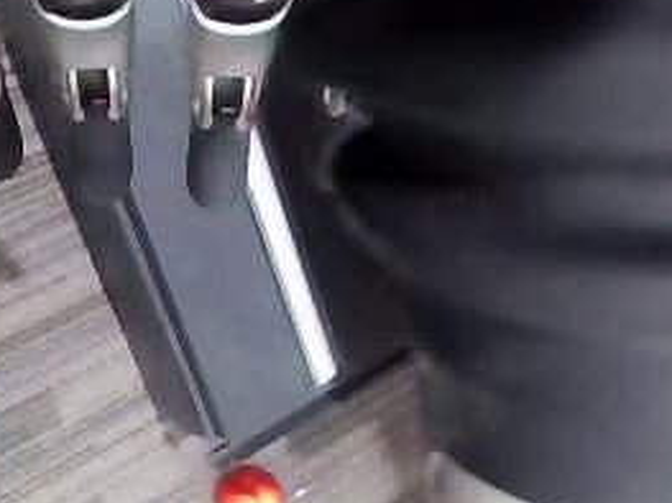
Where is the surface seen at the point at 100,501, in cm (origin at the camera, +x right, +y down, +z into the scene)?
(-20.4, 21.9, 63.5)

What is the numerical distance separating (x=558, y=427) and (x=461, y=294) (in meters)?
0.016

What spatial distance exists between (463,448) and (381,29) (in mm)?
43

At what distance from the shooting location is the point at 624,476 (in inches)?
3.01

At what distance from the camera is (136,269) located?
0.531m

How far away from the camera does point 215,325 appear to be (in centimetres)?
54.8

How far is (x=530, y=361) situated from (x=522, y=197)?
16mm

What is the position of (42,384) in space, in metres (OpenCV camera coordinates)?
(-0.242, 0.108, 0.604)

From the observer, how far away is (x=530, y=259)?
0.068 meters

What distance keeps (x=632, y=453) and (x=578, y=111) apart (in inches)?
1.34

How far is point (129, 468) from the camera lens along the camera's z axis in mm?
649

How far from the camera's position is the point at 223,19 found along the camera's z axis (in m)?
0.129

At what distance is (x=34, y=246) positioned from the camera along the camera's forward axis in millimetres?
597

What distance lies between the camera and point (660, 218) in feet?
0.211

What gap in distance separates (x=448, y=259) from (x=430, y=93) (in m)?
0.015

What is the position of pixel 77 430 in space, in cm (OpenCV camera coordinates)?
(-21.9, 15.1, 62.2)

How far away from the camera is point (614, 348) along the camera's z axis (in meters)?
0.070
